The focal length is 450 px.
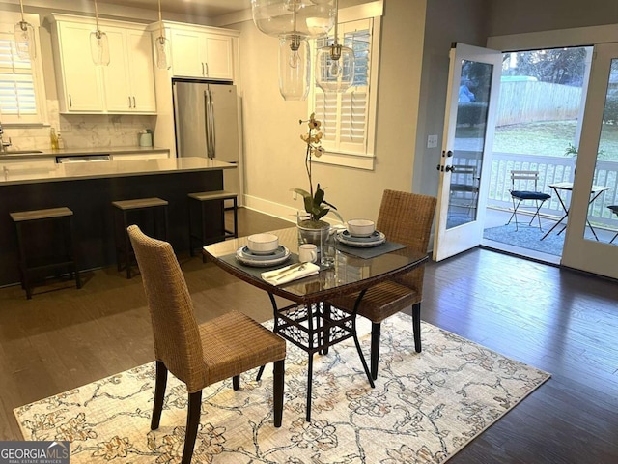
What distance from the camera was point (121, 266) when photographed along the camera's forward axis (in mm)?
4340

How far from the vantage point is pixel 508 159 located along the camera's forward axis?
7.35 meters

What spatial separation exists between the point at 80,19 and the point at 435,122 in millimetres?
4437

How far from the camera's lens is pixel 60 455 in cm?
199

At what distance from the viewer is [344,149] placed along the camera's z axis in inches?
201

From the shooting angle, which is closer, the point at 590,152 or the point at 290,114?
the point at 590,152

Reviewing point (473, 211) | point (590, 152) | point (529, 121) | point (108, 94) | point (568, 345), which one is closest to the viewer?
point (568, 345)

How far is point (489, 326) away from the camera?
3.30 meters

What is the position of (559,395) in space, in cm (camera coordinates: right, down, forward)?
(138, 90, 248)

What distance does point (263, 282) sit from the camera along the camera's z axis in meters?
1.95

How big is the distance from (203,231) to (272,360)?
2.78 meters

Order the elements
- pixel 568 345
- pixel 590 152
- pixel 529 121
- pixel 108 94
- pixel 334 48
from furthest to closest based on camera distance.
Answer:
pixel 529 121, pixel 108 94, pixel 590 152, pixel 568 345, pixel 334 48

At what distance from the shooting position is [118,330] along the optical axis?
10.2ft

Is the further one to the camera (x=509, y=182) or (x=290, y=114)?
(x=509, y=182)

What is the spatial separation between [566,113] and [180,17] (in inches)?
234

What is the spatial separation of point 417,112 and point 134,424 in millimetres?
3509

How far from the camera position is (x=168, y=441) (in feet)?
6.82

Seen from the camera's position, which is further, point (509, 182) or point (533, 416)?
point (509, 182)

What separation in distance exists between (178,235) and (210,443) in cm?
306

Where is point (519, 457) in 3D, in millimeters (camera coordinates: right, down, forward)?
(948, 1013, 2027)

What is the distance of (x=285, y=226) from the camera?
595 centimetres

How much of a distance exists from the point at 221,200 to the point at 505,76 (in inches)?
209

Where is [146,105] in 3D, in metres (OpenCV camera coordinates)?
(-2.27, -1.76, 6.31)
